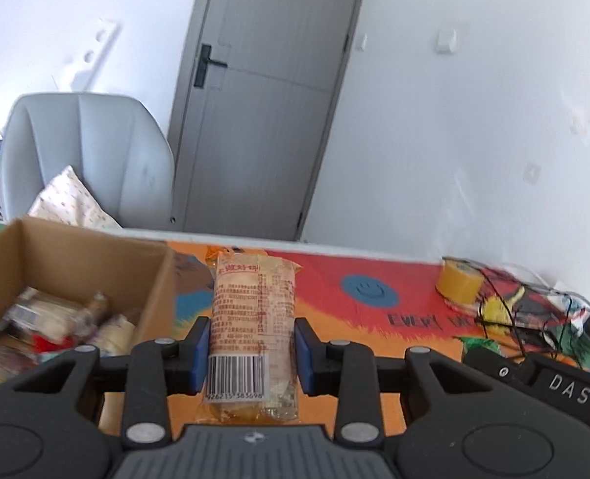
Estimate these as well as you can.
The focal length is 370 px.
Between point (513, 473) and point (214, 107), how far is it in feet? 6.1 ft
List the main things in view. Gripper, wrapped package, box, chair, door, colorful table, tape roll, wires
How far is point (206, 81) from me, looking through this camera in feet? 5.4 ft
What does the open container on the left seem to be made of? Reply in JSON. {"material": "cardboard"}
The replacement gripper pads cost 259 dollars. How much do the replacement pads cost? 259 dollars
Do you think point (214, 107) or the open box at (96, 249) is closer to the camera? The open box at (96, 249)
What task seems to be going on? A gripper seems to be moving a packaged item to or from a box.
